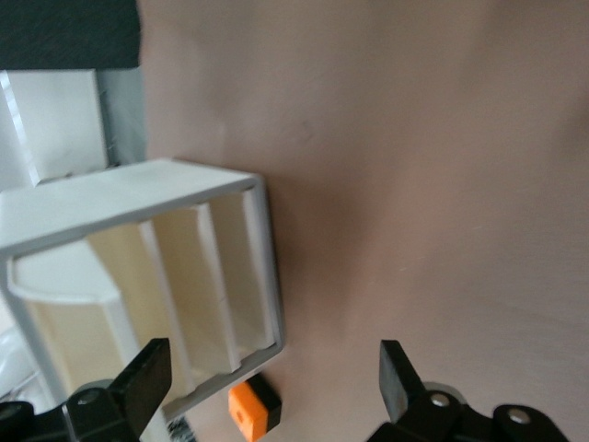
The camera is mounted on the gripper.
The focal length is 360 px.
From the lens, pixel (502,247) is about 0.254 m away.
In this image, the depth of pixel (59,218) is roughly 0.367 m.
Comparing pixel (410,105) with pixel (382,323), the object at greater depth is pixel (382,323).
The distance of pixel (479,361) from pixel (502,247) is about 0.106 m.
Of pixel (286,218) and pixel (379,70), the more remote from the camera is pixel (286,218).
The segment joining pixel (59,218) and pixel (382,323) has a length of 0.353 m.
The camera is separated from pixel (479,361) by 0.295 m.
